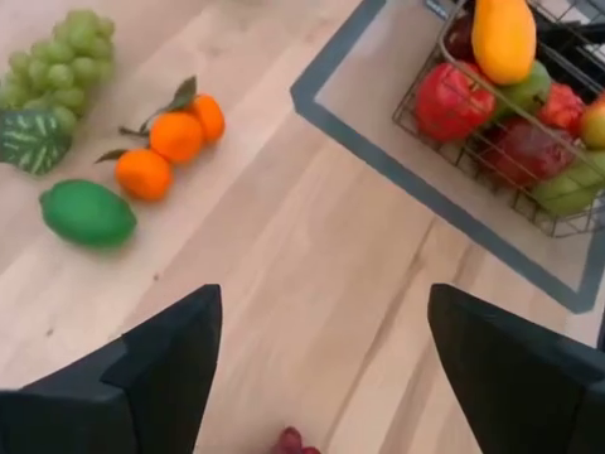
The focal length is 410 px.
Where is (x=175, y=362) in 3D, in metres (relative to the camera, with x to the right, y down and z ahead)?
(-0.023, 0.025, 0.073)

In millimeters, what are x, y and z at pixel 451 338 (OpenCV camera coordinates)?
(34, 25, 93)

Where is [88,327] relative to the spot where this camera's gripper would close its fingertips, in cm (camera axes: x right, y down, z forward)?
(-16.8, 5.6, 19.1)

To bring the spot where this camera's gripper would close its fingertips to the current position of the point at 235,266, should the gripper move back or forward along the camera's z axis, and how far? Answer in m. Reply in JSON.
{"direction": "forward", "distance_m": 0.243}

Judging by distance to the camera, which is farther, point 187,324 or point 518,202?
point 518,202

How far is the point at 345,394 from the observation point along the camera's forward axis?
349 mm

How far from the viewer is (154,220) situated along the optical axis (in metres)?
0.343

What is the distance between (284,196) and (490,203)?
246 mm

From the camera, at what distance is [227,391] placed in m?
0.319

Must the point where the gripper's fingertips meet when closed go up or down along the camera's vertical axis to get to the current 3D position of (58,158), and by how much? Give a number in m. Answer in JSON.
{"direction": "up", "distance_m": 0.075}

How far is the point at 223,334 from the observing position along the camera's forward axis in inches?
13.07

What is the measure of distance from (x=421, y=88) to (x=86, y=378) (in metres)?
0.448

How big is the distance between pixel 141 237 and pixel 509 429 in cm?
31.4

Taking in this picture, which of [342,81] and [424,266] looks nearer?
[424,266]

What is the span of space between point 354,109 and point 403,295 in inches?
8.20

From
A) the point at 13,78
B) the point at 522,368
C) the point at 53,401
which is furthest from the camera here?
the point at 13,78

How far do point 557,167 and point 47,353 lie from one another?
1.568 feet

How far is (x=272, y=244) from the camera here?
1.219ft

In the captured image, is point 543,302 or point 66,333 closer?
point 66,333

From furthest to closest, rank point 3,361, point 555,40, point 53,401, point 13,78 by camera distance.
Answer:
point 555,40
point 13,78
point 3,361
point 53,401

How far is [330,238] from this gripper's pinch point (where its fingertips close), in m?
0.284

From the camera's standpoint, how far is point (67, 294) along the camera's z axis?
30.4 cm

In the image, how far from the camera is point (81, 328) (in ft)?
0.981

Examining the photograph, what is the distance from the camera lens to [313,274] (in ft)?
1.230

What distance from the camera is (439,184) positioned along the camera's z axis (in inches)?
18.00

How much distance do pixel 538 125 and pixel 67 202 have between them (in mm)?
385

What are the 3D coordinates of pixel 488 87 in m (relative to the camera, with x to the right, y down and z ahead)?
(0.160, -0.120, 0.356)
